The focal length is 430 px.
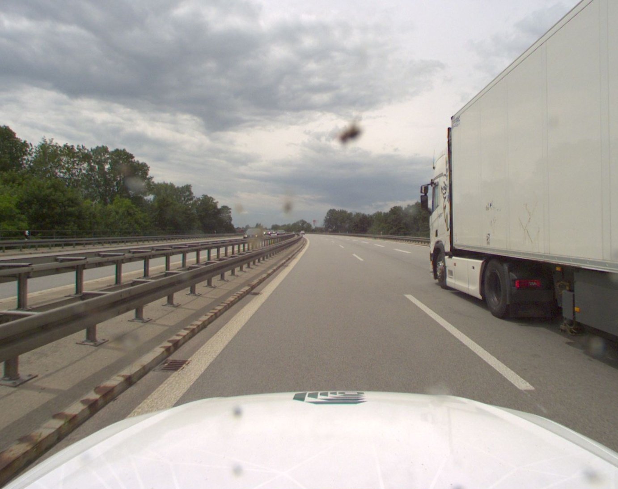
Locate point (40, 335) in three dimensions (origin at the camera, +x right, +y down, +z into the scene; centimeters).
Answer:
(-231, 77, 386)

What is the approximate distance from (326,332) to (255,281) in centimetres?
621

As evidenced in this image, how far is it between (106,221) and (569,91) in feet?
188

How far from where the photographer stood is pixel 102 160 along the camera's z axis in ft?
260

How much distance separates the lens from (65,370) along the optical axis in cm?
442

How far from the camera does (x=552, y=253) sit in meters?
5.36

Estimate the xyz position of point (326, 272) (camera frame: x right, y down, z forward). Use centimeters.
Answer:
(68, 99, 1569)

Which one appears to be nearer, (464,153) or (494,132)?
(494,132)

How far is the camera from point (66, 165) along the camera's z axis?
78.8m

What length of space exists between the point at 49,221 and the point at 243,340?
44053 millimetres

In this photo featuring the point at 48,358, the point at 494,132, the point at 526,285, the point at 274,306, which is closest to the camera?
the point at 48,358

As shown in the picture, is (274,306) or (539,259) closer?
(539,259)

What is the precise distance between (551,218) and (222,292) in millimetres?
7029

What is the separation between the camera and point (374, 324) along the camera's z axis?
699 cm

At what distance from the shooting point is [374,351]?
545 cm

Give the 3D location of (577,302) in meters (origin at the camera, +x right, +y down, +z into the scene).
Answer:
(3.62, 0.76, 5.72)

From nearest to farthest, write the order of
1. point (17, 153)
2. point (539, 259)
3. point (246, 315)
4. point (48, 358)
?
point (48, 358) → point (539, 259) → point (246, 315) → point (17, 153)

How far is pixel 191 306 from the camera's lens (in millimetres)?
8015

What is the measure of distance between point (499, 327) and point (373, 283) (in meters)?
5.92

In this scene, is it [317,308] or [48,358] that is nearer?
[48,358]

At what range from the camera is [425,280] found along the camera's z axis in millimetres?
12678

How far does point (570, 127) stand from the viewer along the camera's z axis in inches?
193

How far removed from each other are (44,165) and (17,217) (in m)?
42.6
